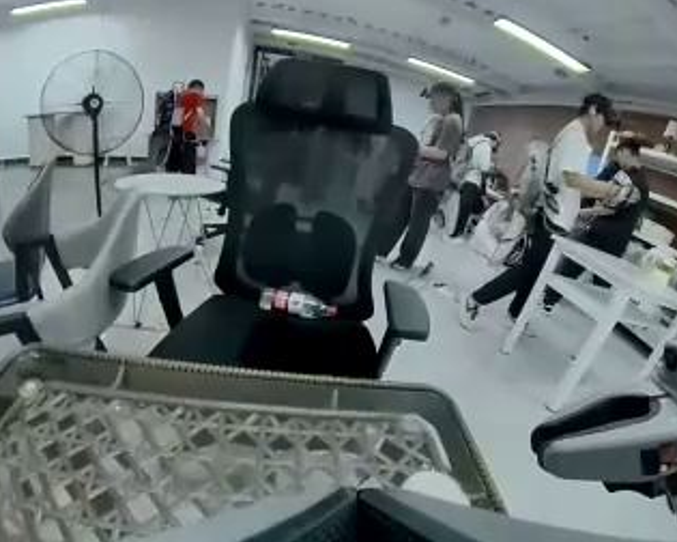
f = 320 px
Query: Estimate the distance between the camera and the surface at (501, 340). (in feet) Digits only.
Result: 6.5
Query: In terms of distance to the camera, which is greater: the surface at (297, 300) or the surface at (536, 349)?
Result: surface at (536, 349)
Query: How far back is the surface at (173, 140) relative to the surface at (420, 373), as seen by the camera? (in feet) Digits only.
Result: 7.6
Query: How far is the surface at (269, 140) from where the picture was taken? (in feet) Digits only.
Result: 2.9
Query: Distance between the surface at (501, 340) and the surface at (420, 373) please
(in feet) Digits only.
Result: 2.8
